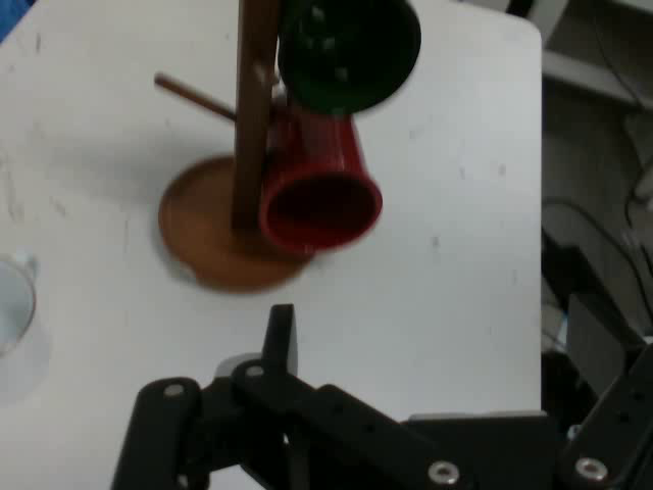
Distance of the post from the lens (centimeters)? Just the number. 43.0
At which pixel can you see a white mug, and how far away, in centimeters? (15, 300), 43.2 cm
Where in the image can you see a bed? not in view
